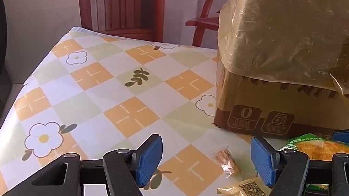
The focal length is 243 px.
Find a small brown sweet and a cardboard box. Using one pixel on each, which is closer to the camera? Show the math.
Small brown sweet: pixel (228, 159), depth: about 26.1 cm
Cardboard box: pixel (307, 45), depth: about 21.9 cm
Comparison: 21.9 < 26.1
Closer to the camera: cardboard box
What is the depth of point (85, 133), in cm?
27.1
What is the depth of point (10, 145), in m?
0.23
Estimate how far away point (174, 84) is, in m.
0.37
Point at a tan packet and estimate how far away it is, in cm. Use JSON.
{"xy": [250, 194], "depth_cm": 21.4}
